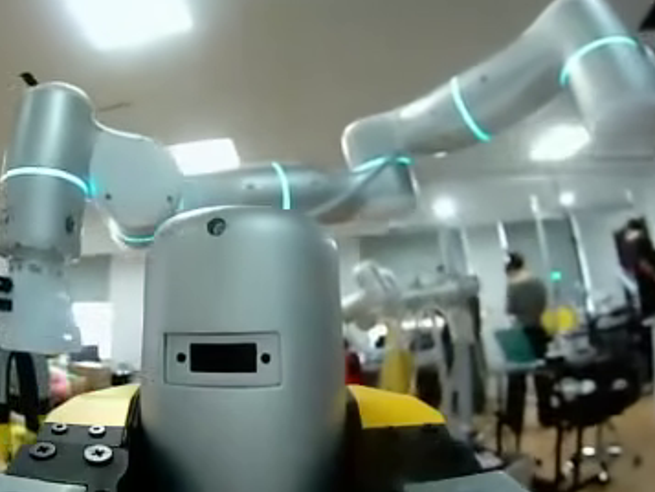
Q1. distance camera the spot at pixel (325, 147)
[A] 3.35 m
[B] 5.64 m
A1. A

Q2. Tell me if the probe at (243, 412) is nearer to the camera than 0.17 m.
[A] No
[B] Yes
A2. B

Q3. Depth of the spot at pixel (127, 290) from the viewer?
[A] 4.69 m
[B] 0.56 m
[C] 2.31 m
[D] 1.14 m
A3. A

Q4. Out of the spot at pixel (107, 94) and the spot at pixel (44, 78), which one is the farther away?
[A] the spot at pixel (107, 94)
[B] the spot at pixel (44, 78)
A4. A

Q5. Depth estimate for the spot at pixel (450, 37), please.
[A] 2.16 m
[B] 1.36 m
A5. A

Q6. Is the spot at pixel (237, 153) nearer than 4.2 m to the camera or not?
[A] No
[B] Yes
A6. B

Q7. What is the distance between the camera and the spot at pixel (13, 303)?
[A] 0.82 m
[B] 0.26 m
[C] 0.46 m
[D] 0.15 m
A7. B

